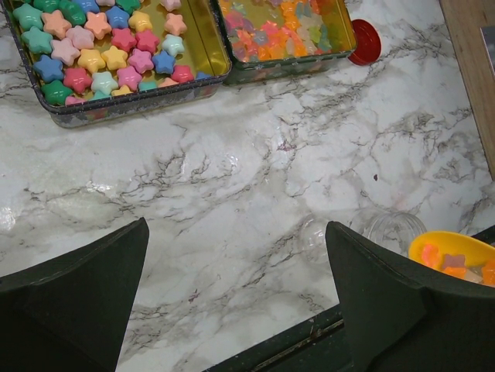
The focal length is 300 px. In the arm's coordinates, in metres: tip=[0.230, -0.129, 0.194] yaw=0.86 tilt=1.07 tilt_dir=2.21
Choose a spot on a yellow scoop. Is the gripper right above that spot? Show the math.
Yellow scoop: pixel (451, 243)
Where the gripper would land: (176, 233)
Gap right in the image ≈ 0.210 m
Gap up in the image ≈ -0.009 m
Image right, in the arm's axes = (cos(yaw), sin(yaw)) = (cos(0.86), sin(0.86)) = (0.652, 0.758)
Image up, in the arm's axes = (-sin(yaw), cos(yaw)) = (-0.758, 0.652)
Move = gap right × image right + gap up × image up = 0.210 × (0.652, 0.758) + (-0.009) × (-0.758, 0.652) = (0.144, 0.153) m
Target = tip + move = (0.230, -0.129) + (0.144, 0.153) = (0.374, 0.024) m
Distance to move = √(0.144² + 0.153²) = 0.210 m
Lined up (within 0.02 m)? 0.210 ≥ 0.02, so no
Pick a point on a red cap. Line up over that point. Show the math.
Red cap: pixel (368, 50)
Where the gripper would land: (176, 233)
Gap right in the image ≈ 0.261 m
Gap up in the image ≈ 0.264 m
Image right, in the arm's axes = (cos(yaw), sin(yaw)) = (cos(0.86), sin(0.86)) = (0.652, 0.758)
Image up, in the arm's axes = (-sin(yaw), cos(yaw)) = (-0.758, 0.652)
Move = gap right × image right + gap up × image up = 0.261 × (0.652, 0.758) + 0.264 × (-0.758, 0.652) = (-0.030, 0.370) m
Target = tip + move = (0.230, -0.129) + (-0.030, 0.370) = (0.200, 0.241) m
Distance to move = √((-0.030)² + 0.370²) = 0.371 m
Lined up to begin with (within 0.02 m)? 0.371 ≥ 0.02, so no
